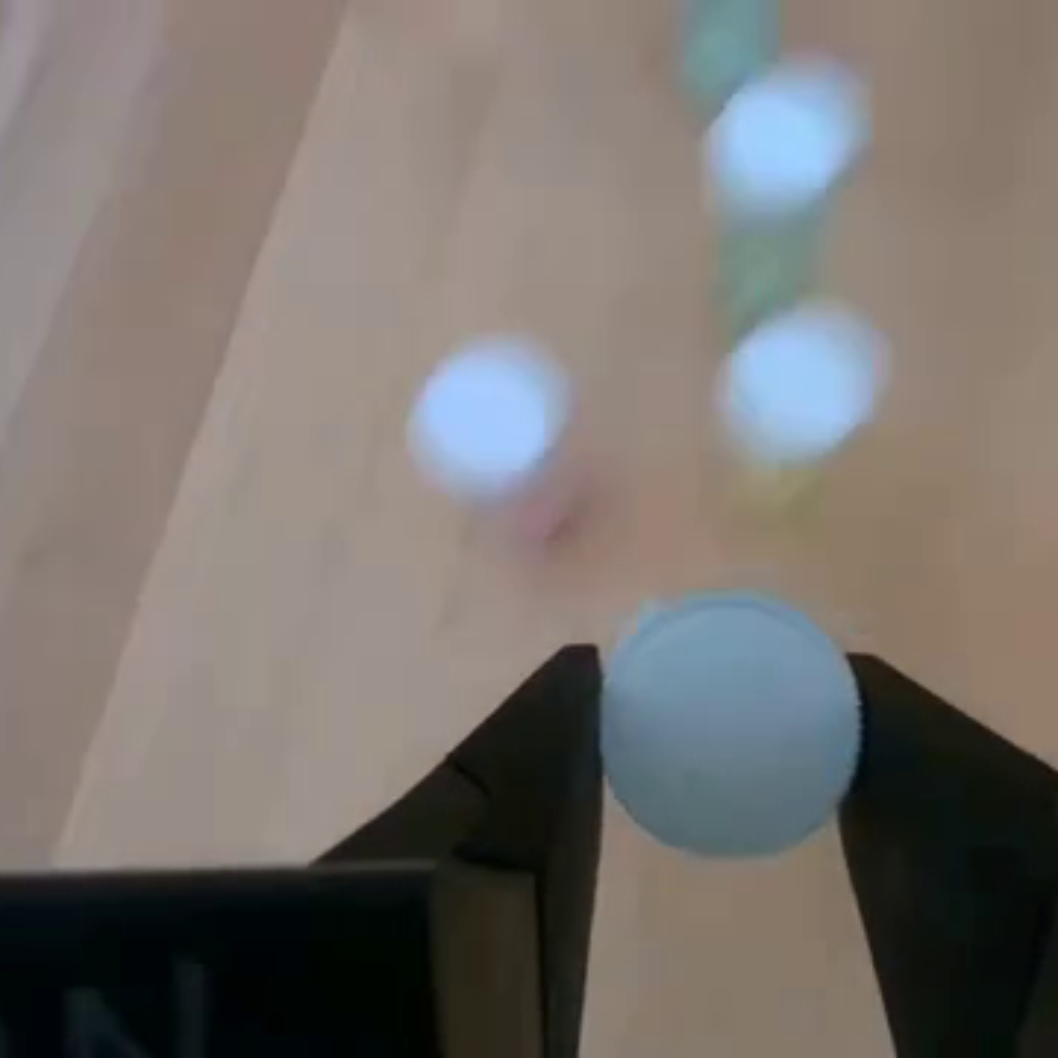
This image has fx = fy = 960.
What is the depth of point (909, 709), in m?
0.090
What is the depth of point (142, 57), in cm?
26.3
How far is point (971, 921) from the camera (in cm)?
7.3
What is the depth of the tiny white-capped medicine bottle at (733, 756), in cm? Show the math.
Real span ~ 2.5 cm
Endpoints: (733, 592), (733, 856)
Apparent span = 856 - 592 = 264 px
Depth = focal length * real span / apparent span = 960 * 2.5 / 264 = 9.1 cm
